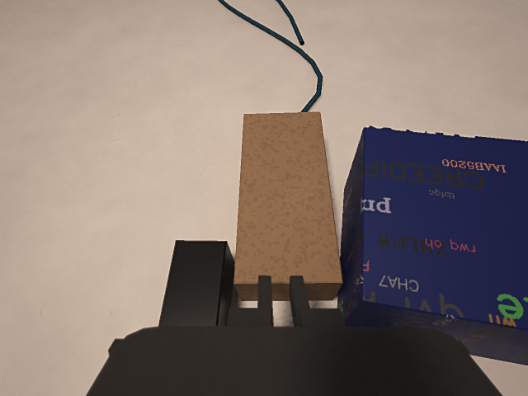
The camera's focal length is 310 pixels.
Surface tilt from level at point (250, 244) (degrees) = 0
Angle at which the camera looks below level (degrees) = 58
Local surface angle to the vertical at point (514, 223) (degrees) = 90
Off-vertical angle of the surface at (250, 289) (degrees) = 0
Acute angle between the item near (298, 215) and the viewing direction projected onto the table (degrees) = 4
